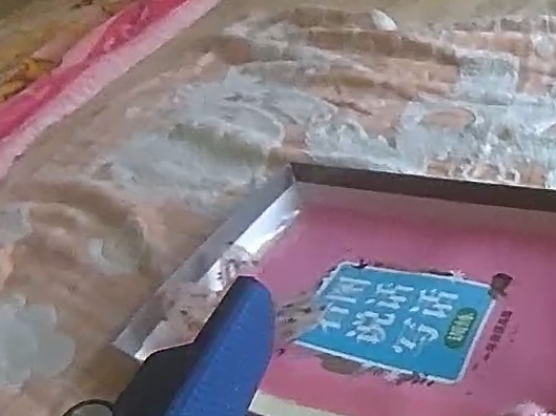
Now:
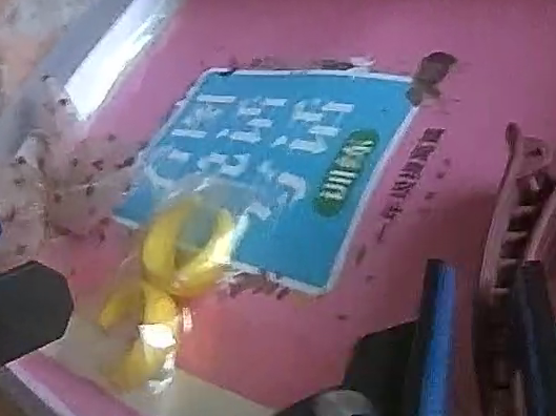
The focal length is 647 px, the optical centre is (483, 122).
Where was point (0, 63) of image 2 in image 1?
[131, 215]
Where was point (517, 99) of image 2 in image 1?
[547, 300]
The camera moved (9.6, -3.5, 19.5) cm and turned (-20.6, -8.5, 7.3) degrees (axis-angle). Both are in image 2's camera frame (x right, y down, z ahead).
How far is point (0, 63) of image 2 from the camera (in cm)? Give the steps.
Same point in image 1: (131, 215)
Lens distortion: too large to triangulate
Depth ≈ 34.5 cm
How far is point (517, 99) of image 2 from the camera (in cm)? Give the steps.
Same point in image 1: (547, 300)
Lens distortion: too large to triangulate
Depth ≈ 20.7 cm
